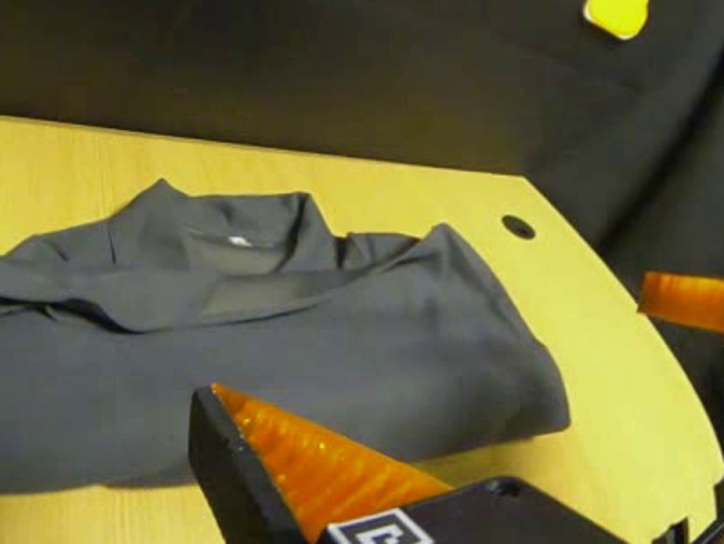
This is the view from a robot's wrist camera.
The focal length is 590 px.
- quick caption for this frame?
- A dark grey collared garment lies folded on a light wood table, with a gripper's black and orange fingers in the foreground.
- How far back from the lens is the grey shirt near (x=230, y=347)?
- 0.415 meters
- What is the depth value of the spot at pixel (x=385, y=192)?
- 0.688 meters
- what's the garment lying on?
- It's lying on a light wood tabletop.
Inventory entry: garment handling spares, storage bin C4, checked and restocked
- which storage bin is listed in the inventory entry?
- The entry lists storage bin C4.
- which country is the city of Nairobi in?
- Nairobi is in Kenya.
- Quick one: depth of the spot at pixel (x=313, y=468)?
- 0.124 meters
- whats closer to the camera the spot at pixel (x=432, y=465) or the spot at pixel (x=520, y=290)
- the spot at pixel (x=432, y=465)
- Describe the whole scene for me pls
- A dark grey collared garment is spread, partly folded, on a light wood tabletop with a curved edge and a small dark round spot near its far corner. Black and orange gripper parts, one with a black-and-white marker, come in from the bottom and right. Behind the table there's a dark panel and black fabric, with a small yellow object near the top.
